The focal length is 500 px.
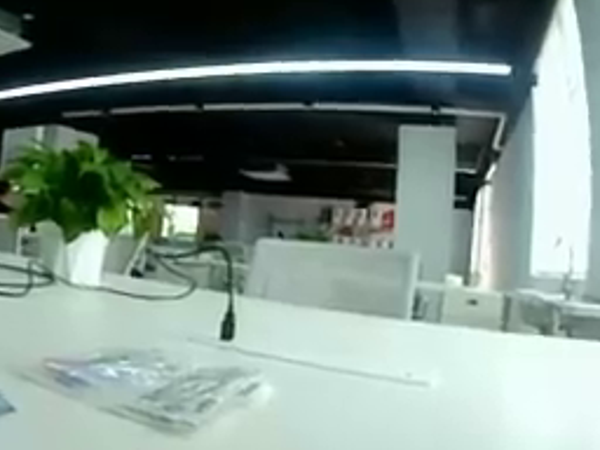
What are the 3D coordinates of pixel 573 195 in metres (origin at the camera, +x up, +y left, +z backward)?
(0.173, -1.754, -2.796)

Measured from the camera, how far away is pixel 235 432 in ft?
0.980

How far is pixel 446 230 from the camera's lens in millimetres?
5255

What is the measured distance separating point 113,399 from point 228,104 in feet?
15.381

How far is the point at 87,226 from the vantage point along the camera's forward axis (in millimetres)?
949

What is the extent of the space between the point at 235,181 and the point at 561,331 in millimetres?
4015

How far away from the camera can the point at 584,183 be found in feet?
8.434

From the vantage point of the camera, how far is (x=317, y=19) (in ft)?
11.815

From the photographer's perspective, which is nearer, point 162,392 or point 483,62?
point 162,392

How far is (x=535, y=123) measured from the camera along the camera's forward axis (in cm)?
391.0

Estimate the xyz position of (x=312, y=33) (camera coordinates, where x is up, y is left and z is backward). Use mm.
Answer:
(1520, -165, -3815)

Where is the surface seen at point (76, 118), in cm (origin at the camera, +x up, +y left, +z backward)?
(114.5, 230.7, -475.1)

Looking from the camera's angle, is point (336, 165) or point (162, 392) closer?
point (162, 392)

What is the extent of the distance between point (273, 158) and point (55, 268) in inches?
166.60

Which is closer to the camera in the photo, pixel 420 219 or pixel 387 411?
pixel 387 411

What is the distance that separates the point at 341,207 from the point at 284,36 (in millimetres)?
1990

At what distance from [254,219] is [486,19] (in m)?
2.998

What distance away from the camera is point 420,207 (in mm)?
5263

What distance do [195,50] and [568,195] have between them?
3.197m

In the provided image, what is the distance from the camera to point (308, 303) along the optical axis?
1.248 metres

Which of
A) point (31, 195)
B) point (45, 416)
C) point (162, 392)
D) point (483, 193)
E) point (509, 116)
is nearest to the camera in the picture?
point (45, 416)

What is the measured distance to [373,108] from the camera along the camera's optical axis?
492.5 cm

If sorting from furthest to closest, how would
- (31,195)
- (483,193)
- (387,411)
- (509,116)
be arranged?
1. (483,193)
2. (509,116)
3. (31,195)
4. (387,411)
